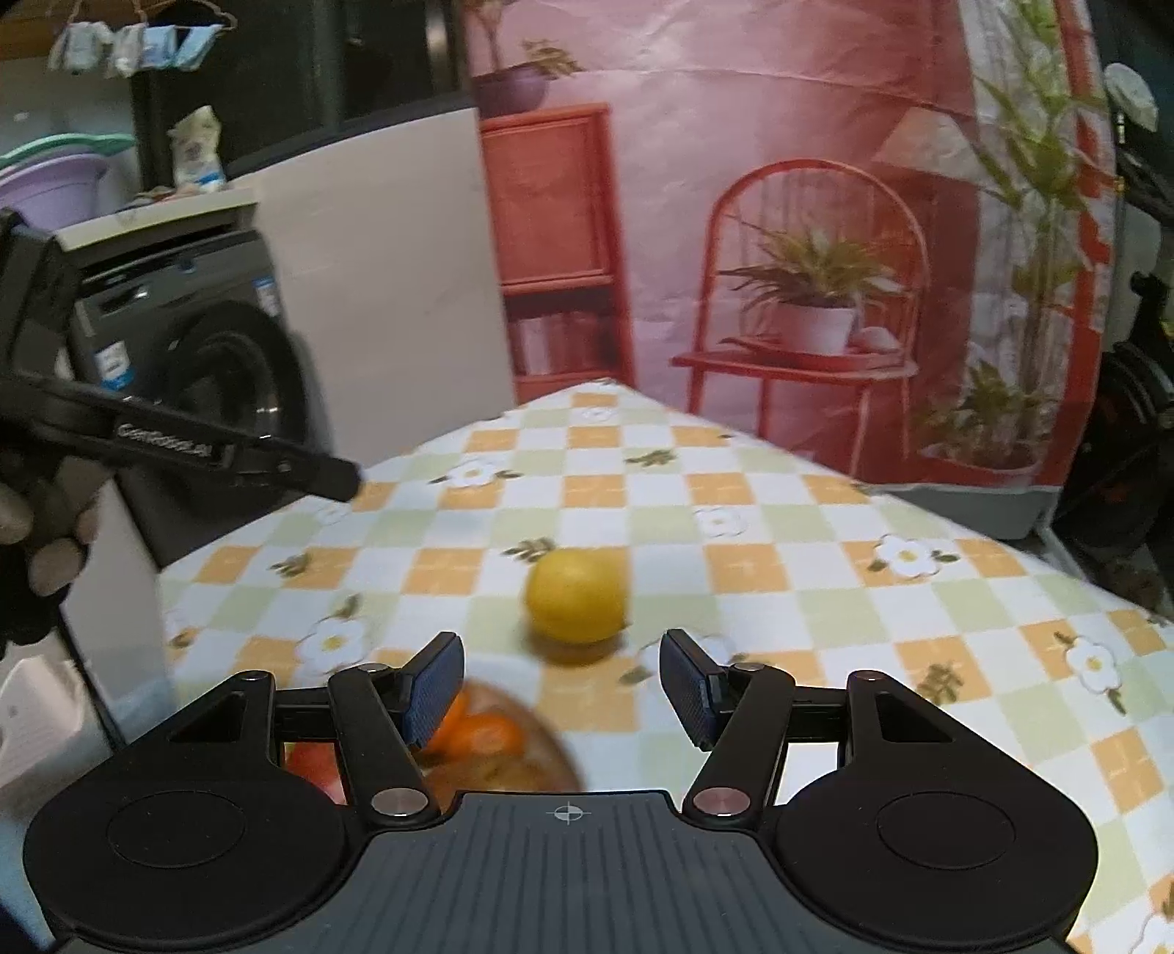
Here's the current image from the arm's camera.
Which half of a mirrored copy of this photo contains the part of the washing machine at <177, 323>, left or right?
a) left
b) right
b

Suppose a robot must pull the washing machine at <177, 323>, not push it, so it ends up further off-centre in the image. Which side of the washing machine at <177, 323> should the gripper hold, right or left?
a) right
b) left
b

